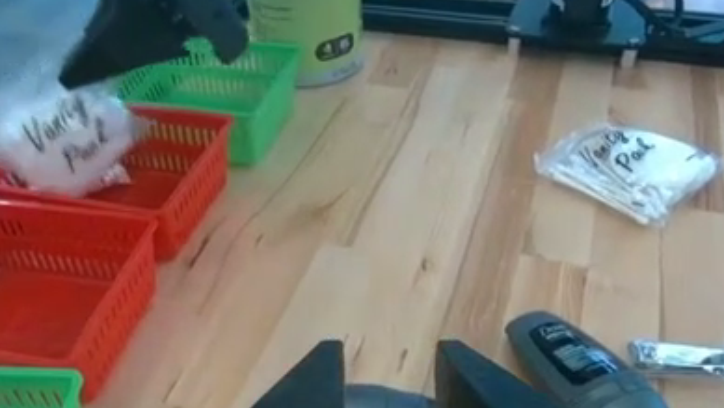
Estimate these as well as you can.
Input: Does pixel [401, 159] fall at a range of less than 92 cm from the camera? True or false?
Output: True
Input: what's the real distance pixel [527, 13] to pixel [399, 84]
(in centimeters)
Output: Around 16 cm
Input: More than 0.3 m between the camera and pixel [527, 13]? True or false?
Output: True
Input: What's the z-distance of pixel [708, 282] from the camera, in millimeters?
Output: Around 382 mm
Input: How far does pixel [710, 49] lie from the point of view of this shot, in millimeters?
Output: Around 578 mm
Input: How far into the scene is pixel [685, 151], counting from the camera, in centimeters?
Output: Around 45 cm
